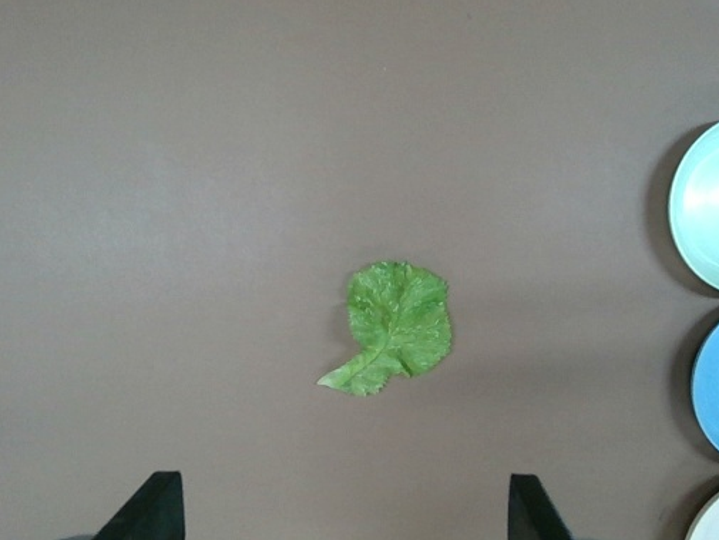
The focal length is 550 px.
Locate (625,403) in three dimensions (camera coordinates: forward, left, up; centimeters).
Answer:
(60.8, -30.4, -15.3)

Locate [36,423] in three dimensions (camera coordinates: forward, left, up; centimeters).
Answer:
(60.1, 35.1, -16.7)

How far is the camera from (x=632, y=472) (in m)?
0.61

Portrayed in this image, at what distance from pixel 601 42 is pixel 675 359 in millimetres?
362

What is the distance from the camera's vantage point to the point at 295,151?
0.60 meters

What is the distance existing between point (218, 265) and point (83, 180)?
16.6cm

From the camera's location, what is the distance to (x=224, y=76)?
0.59 metres

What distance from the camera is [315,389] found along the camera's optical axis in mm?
604

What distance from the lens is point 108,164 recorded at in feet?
1.95

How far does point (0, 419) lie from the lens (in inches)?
23.62

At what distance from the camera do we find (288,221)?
1.962 feet

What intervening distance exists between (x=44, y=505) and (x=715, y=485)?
2.499ft

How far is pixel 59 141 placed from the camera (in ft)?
1.94

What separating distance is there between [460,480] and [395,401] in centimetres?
11.9

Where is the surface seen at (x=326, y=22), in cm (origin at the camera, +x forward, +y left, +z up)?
(59.3, 3.4, 26.0)

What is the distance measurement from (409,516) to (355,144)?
1.368ft

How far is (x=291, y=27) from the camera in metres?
0.59

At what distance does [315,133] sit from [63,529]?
20.27 inches
